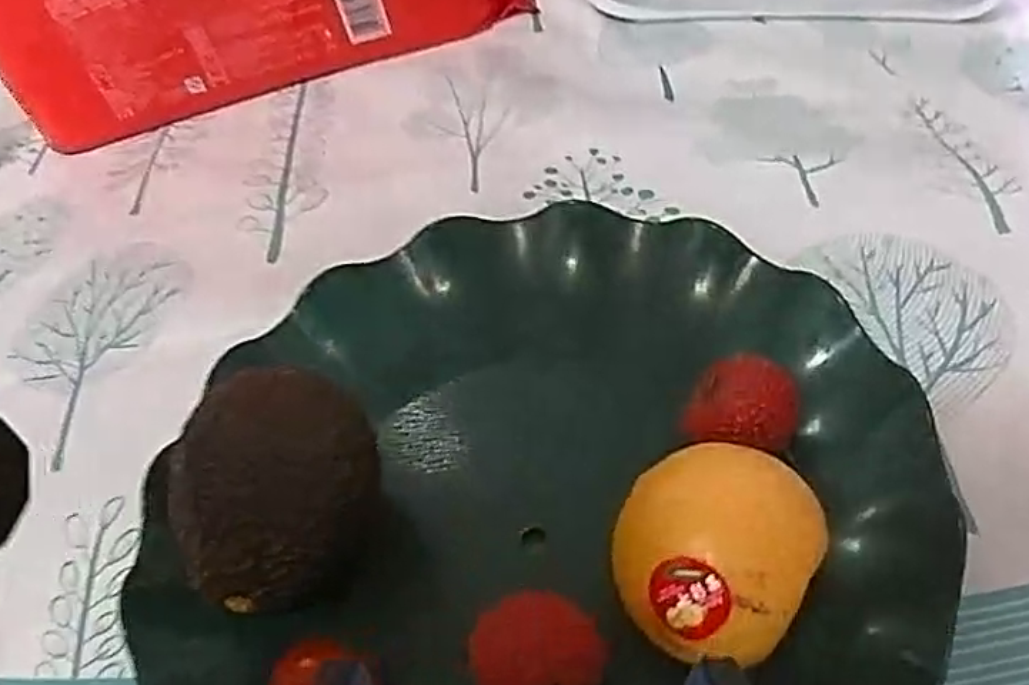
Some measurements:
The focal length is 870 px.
Query: Suppose the frame were flipped horizontally; would the avocado then be rightward of the orange located at 718,550?
Result: yes
Query: Taking horizontal pixel position as a number rising toward the right, does the avocado score lower than the orange located at 718,550?
Result: yes
